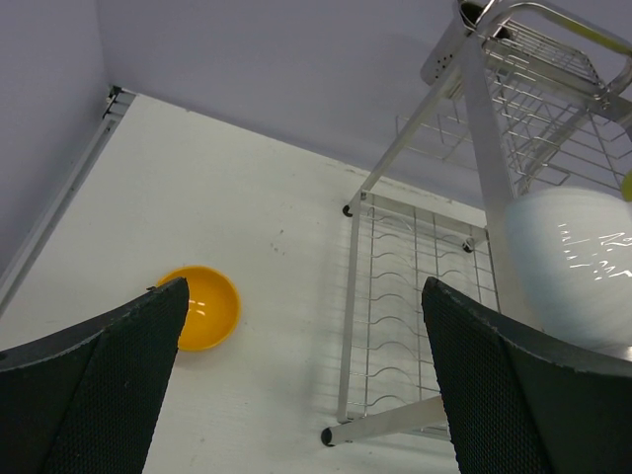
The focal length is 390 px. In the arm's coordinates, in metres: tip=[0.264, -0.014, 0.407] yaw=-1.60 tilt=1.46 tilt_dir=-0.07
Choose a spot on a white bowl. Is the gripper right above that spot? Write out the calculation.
White bowl: pixel (569, 234)
Going straight down, the gripper lands at: (205, 440)
Error right in the image ≈ 0.158 m
Error up in the image ≈ 0.064 m
Image right, in the arm's axes = (cos(yaw), sin(yaw)) = (cos(-1.60), sin(-1.60)) = (-0.029, -1.000)
Image up, in the arm's axes = (-sin(yaw), cos(yaw)) = (1.000, -0.029)
Move = error right * image right + error up * image up = 0.158 * (-0.029, -1.000) + 0.064 * (1.000, -0.029) = (0.059, -0.160) m
Goal = tip + move = (0.264, -0.014) + (0.059, -0.160) = (0.323, -0.174) m
Length of the move = sqrt(0.059^2 + (-0.160)^2) = 0.171 m
Lined up (within 0.02 m)? 0.171 >= 0.02, so no
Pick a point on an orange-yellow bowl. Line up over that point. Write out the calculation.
Orange-yellow bowl: pixel (211, 321)
Going straight down, the gripper lands at: (205, 440)
Error right in the image ≈ -0.016 m
Error up in the image ≈ 0.137 m
Image right, in the arm's axes = (cos(yaw), sin(yaw)) = (cos(-1.60), sin(-1.60)) = (-0.029, -1.000)
Image up, in the arm's axes = (-sin(yaw), cos(yaw)) = (1.000, -0.029)
Move = error right * image right + error up * image up = -0.016 * (-0.029, -1.000) + 0.137 * (1.000, -0.029) = (0.137, 0.012) m
Goal = tip + move = (0.264, -0.014) + (0.137, 0.012) = (0.401, -0.002) m
Length of the move = sqrt(0.137^2 + 0.012^2) = 0.138 m
Lined up to begin with (within 0.02 m)? 0.138 >= 0.02, so no
